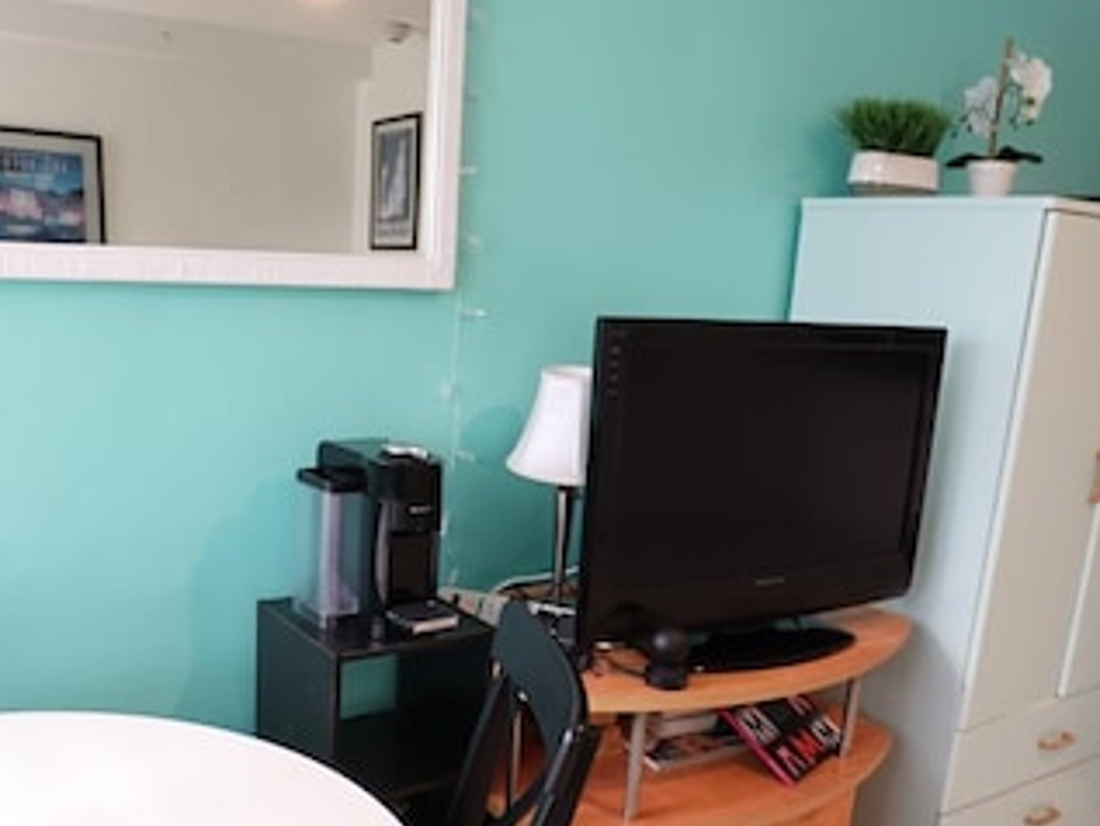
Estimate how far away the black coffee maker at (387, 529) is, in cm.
185.1
